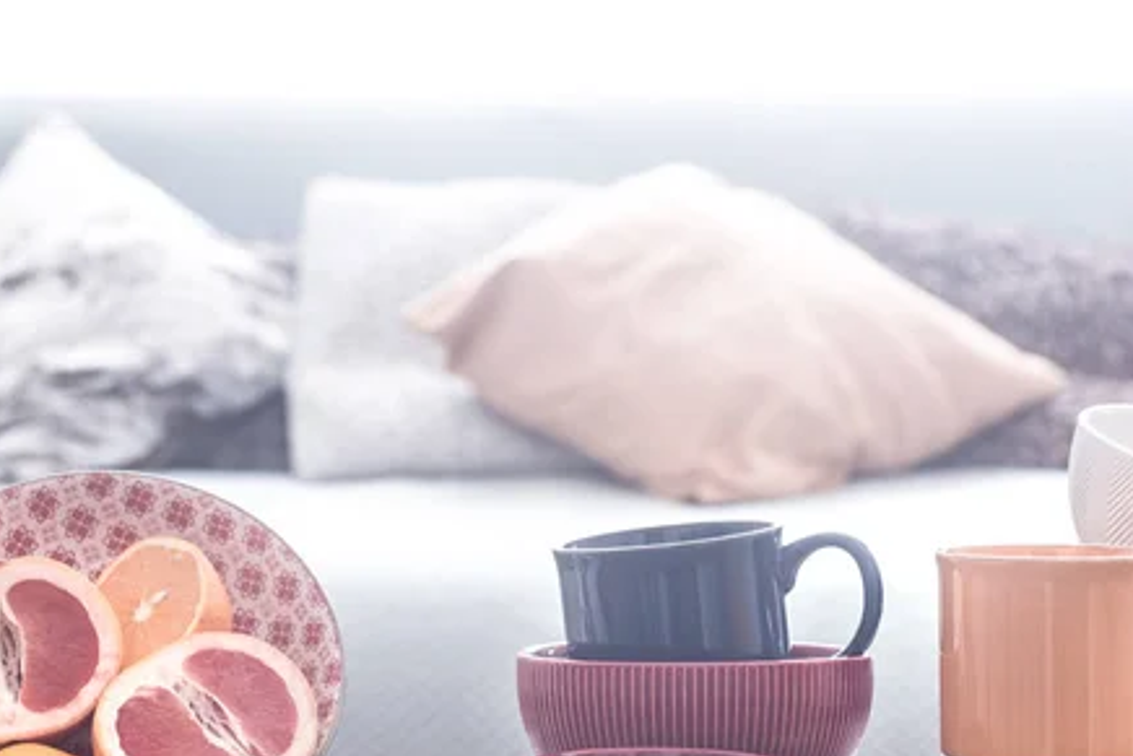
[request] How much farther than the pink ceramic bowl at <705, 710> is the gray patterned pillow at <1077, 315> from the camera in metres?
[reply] Relative to the pink ceramic bowl at <705, 710>, the gray patterned pillow at <1077, 315> is further back by 1.32 m.
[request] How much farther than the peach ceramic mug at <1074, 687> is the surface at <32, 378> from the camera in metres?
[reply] Relative to the peach ceramic mug at <1074, 687>, the surface at <32, 378> is further back by 1.26 m.
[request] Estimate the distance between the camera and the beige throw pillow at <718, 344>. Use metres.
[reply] The beige throw pillow at <718, 344> has a depth from the camera of 2.37 m.
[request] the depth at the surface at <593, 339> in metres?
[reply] The depth of the surface at <593, 339> is 2.39 m.
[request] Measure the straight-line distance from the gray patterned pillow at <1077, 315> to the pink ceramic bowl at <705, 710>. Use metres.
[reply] The gray patterned pillow at <1077, 315> and the pink ceramic bowl at <705, 710> are 1.39 m apart.
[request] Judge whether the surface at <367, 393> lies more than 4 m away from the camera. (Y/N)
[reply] N
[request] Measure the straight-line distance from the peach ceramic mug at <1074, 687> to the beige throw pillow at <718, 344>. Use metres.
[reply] Measured point to point, the peach ceramic mug at <1074, 687> and the beige throw pillow at <718, 344> are 1.17 m apart.
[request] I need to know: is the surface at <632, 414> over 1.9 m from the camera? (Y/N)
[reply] Y
